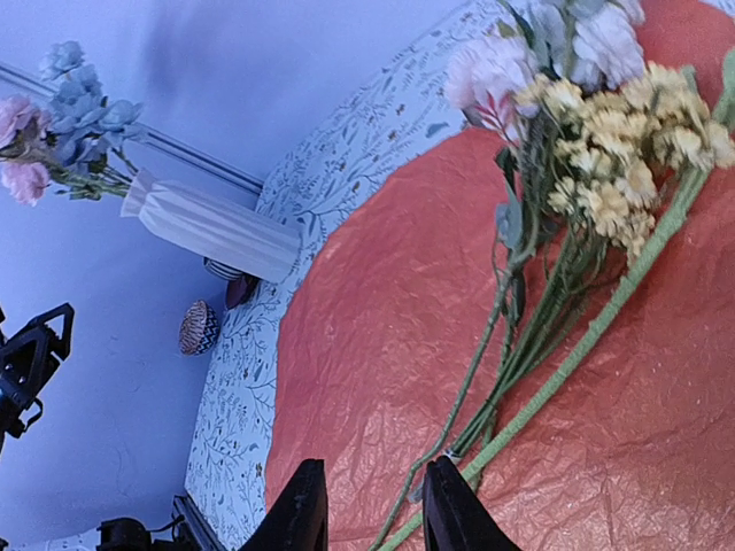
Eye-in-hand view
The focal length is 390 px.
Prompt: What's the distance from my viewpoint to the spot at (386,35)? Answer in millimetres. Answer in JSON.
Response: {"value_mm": 480}

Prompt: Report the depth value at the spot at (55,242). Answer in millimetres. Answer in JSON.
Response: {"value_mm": 608}

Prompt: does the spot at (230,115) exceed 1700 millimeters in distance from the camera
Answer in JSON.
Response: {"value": false}

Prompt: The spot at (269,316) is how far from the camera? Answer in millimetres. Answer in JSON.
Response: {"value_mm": 531}

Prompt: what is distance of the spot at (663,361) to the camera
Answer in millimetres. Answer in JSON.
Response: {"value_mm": 134}

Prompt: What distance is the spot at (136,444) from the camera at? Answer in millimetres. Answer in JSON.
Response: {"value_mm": 639}

